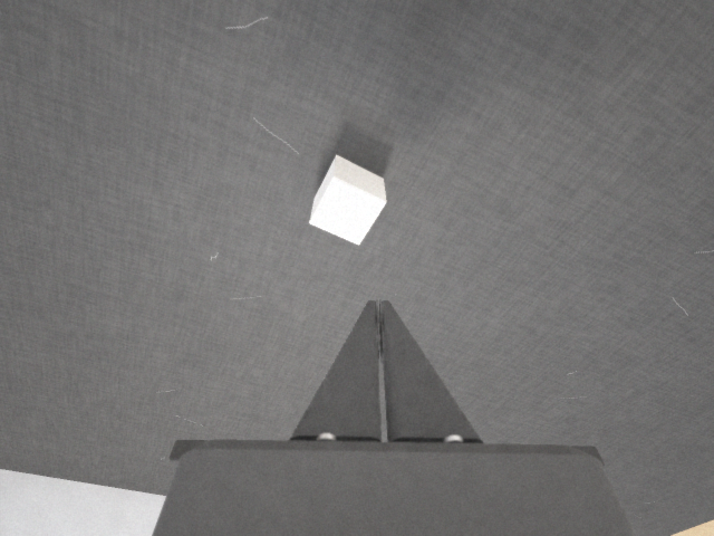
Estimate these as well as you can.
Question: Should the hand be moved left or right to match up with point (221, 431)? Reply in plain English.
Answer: To center on point (221, 431), the arm must translate left.

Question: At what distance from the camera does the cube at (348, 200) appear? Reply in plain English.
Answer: Looking through the camera, the cube at (348, 200) is about 18.7 cm away.

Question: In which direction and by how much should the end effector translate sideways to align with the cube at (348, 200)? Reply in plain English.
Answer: The left/right gap between the gripper fingers and the cube at (348, 200) measures 1.4 cm left.

